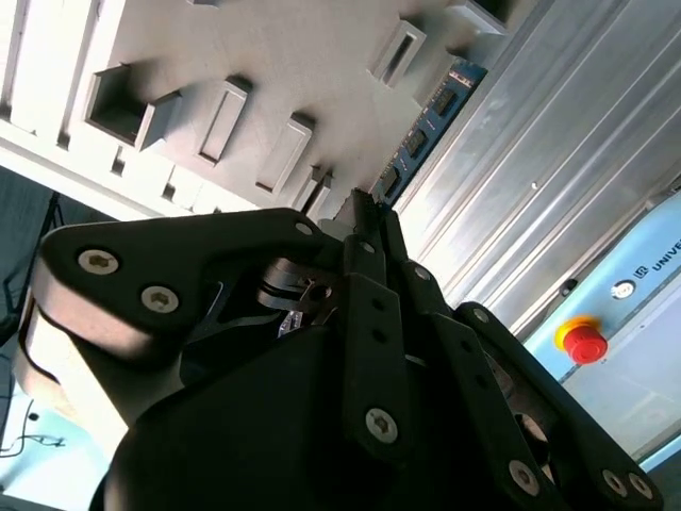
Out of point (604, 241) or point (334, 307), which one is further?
point (604, 241)

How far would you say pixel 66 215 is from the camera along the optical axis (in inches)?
47.85

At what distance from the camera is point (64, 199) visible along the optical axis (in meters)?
1.188

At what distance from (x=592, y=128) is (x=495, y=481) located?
0.984ft

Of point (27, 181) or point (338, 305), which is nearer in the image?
point (338, 305)

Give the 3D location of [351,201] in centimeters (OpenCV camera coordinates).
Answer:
(0.5, -1.9, 16.1)

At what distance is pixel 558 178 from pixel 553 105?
5.4 cm

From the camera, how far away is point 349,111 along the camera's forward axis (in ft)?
0.928

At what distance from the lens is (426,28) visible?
0.847 feet

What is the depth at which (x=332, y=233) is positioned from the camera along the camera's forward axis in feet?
0.449

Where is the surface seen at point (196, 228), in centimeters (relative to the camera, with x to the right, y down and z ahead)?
(-3.3, -0.6, 9.8)

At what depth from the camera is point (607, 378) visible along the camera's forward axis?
1.205 ft

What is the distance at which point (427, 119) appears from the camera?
149 mm

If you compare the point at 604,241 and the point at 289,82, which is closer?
the point at 289,82

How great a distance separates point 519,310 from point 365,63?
0.810ft

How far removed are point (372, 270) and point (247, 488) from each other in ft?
0.229

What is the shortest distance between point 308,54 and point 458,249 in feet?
0.608

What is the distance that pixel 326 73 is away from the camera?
27.1 centimetres

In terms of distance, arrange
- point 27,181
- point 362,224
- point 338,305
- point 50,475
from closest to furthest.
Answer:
point 338,305
point 362,224
point 27,181
point 50,475

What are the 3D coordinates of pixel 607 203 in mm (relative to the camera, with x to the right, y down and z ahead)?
(206, -37, 321)

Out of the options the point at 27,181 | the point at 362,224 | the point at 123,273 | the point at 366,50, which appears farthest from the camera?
the point at 27,181

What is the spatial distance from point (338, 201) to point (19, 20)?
233 millimetres

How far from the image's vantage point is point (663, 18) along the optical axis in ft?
0.847
